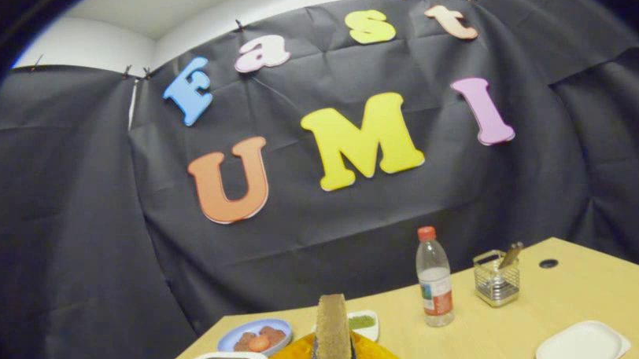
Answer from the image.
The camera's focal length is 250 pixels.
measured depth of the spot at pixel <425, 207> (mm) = 769
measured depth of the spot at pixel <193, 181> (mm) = 909
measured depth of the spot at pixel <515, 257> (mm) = 348
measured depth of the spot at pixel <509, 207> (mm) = 718
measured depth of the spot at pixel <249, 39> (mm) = 963
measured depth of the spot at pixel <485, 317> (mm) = 343
